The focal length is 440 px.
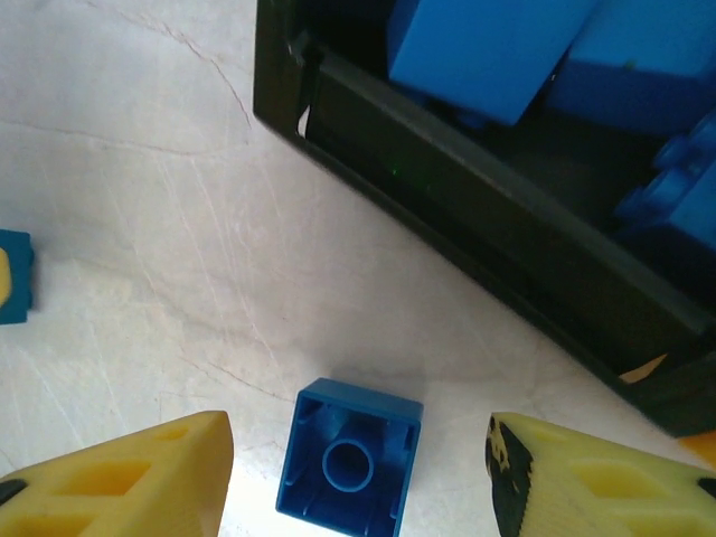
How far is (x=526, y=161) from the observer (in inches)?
4.89

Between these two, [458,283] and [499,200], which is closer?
[499,200]

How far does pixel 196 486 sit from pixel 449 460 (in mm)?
77

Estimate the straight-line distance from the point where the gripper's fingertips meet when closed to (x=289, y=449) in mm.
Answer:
27

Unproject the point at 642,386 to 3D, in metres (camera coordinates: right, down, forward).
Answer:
(0.056, 0.022, 0.083)

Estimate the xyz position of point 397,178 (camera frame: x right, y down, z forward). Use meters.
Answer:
(0.010, -0.020, 0.095)

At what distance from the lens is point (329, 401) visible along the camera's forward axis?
11.1 cm

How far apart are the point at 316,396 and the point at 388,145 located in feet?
0.209

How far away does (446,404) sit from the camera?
0.417 ft

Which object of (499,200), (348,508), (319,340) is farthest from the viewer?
(319,340)

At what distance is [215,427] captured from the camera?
0.084m

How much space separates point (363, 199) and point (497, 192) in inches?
2.26

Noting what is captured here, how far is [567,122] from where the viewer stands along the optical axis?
0.401 feet

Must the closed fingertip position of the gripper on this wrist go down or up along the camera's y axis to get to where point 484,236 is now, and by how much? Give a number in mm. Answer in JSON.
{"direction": "up", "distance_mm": 42}

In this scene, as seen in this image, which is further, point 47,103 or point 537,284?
point 47,103

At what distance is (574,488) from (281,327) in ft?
0.311

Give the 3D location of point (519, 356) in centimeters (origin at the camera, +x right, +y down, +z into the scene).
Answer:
(4.7, 2.4, 12.4)

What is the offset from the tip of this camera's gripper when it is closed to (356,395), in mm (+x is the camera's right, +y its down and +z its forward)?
(-1, -1, 27)

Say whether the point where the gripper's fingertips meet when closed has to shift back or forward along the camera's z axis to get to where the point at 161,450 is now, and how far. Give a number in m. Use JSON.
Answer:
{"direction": "back", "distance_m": 0.020}

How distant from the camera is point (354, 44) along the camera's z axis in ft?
0.331

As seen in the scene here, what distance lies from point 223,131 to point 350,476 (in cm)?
11.3

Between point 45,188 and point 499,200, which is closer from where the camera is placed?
point 499,200

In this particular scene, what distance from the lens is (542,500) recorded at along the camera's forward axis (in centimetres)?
6.8

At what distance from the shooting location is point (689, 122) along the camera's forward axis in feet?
0.326

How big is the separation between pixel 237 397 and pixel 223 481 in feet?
0.173

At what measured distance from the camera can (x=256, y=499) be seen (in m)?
0.137

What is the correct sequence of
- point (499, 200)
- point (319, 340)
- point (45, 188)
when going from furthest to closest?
1. point (45, 188)
2. point (319, 340)
3. point (499, 200)
